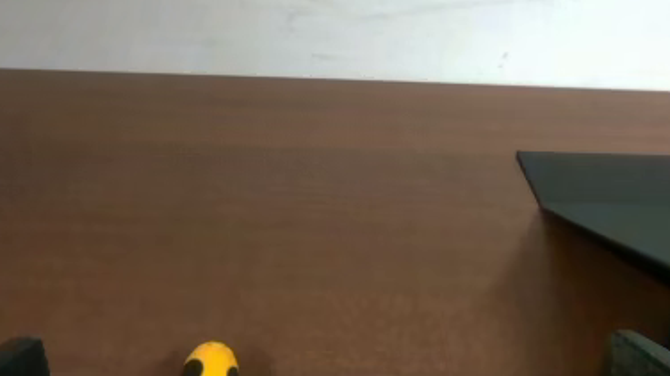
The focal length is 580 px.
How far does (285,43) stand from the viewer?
60.2cm

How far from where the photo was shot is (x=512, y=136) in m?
0.524

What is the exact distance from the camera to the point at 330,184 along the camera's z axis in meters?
0.453

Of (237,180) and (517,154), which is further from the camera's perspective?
(517,154)

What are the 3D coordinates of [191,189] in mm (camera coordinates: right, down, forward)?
(-109, 1, 441)

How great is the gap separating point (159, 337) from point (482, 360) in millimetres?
175

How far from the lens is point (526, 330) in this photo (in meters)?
0.333

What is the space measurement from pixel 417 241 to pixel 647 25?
377 mm

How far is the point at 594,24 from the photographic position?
22.84 inches

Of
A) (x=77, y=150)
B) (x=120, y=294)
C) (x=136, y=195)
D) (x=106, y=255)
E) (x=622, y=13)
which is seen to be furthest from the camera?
(x=622, y=13)

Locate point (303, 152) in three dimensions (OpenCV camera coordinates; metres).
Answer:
(-0.027, -0.031, 0.491)

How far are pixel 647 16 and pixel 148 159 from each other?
50.2cm

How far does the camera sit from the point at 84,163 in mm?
470

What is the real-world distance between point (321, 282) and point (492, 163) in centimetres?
20.3

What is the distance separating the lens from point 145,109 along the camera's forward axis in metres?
0.553

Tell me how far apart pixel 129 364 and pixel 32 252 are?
127 millimetres

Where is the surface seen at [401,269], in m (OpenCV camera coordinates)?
(0.042, 0.052, 0.371)

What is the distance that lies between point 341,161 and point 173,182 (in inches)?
5.34

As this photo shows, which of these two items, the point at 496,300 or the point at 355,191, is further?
the point at 355,191

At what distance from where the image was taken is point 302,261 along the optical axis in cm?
37.7

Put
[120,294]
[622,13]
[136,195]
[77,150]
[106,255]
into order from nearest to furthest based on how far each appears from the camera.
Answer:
[120,294] → [106,255] → [136,195] → [77,150] → [622,13]

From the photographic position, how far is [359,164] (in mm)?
477

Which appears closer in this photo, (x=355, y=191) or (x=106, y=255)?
(x=106, y=255)
